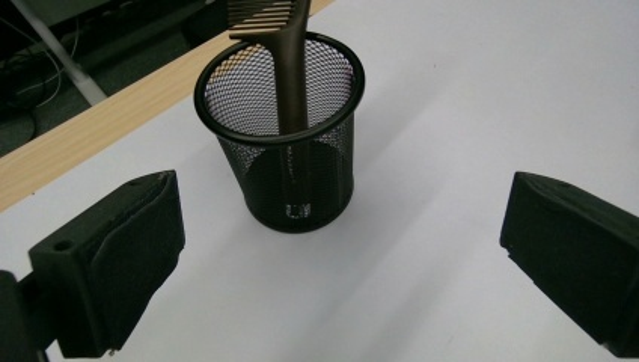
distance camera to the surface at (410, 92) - 0.301 m.
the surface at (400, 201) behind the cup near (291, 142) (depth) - 0.089 m.
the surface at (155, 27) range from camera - 1.610 m.
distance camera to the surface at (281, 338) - 0.188 m.
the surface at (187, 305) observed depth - 0.203 m.
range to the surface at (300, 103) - 0.186 m.
